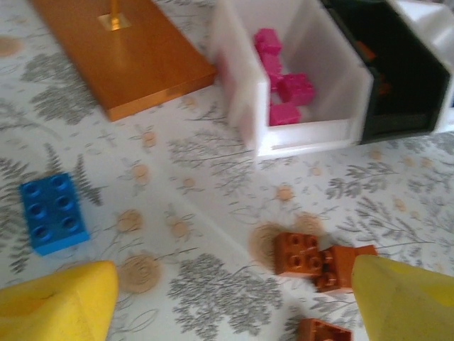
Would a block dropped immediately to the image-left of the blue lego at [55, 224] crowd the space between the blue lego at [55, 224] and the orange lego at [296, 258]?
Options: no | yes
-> no
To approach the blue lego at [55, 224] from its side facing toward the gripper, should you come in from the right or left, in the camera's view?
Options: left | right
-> right
